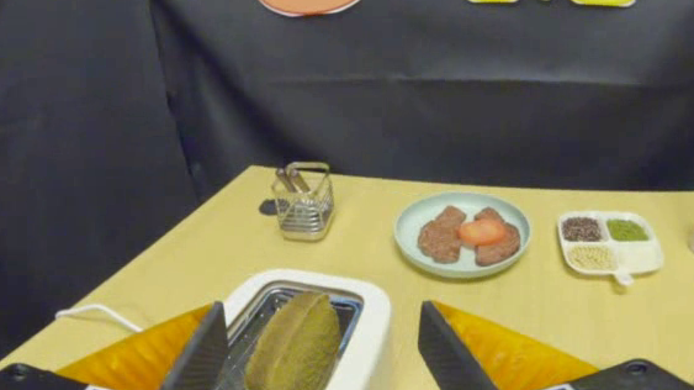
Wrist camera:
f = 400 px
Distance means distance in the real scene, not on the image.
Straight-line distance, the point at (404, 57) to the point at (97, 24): 0.659 m.
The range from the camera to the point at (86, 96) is 0.668 m.
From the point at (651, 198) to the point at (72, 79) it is 1.177 m.
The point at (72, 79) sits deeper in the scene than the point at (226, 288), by 0.118 m.
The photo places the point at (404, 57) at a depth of 0.752 m.
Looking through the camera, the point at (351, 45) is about 0.765 m away.
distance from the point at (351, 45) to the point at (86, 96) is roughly 0.576 m
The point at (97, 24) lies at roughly 0.634 m from the camera.
